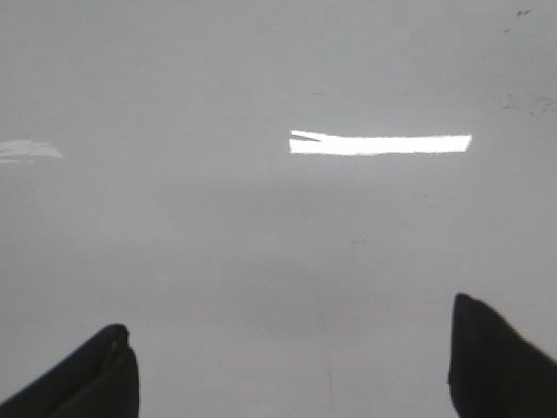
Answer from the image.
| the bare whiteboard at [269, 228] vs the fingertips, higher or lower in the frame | higher |
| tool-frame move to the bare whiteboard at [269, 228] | 1.6 centimetres to the left, 6.3 centimetres down, 23.3 centimetres forward |
